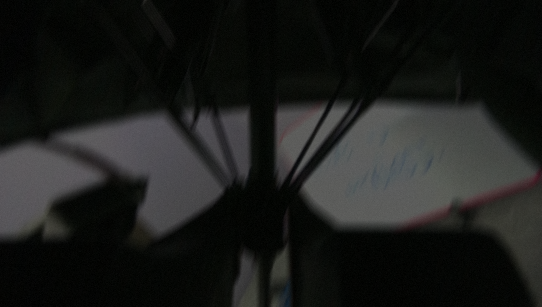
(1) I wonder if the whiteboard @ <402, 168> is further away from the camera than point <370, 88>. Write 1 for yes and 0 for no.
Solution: 1
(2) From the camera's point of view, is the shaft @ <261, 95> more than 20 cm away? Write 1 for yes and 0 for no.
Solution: 0
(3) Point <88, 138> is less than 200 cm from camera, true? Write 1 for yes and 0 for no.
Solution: 1
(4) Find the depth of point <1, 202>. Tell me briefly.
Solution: The camera is 62.0 cm from point <1, 202>.
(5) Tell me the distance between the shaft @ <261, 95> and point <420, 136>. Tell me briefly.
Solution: Best guess: 47.2 cm.
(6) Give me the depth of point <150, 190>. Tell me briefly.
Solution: I'd say 78.3 cm.
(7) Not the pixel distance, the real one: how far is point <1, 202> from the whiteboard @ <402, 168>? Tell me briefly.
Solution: That's roughly 82.7 cm.
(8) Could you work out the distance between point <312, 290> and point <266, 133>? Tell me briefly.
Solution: I'd say 6.7 cm.
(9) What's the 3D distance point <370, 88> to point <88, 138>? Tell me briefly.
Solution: Around 80.3 cm, point to point.
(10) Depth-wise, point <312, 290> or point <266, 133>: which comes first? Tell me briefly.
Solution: Looks like point <312, 290>.
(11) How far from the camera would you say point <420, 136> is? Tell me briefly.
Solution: Maybe 49.6 cm.
